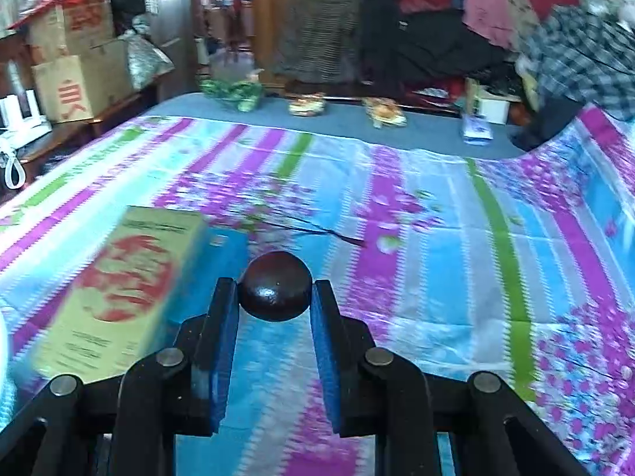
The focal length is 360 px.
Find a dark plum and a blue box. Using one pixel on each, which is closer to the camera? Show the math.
Dark plum: pixel (277, 286), depth ≈ 11.5 cm
Blue box: pixel (223, 249), depth ≈ 45.4 cm
Compare the depths: 11.5 < 45.4
Closer: dark plum
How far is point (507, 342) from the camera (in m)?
0.38
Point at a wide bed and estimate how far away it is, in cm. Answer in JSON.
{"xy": [566, 231], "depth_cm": 55.5}
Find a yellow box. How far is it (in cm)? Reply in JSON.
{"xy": [130, 295], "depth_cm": 33.4}
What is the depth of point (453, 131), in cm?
101.2
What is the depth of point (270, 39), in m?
1.96
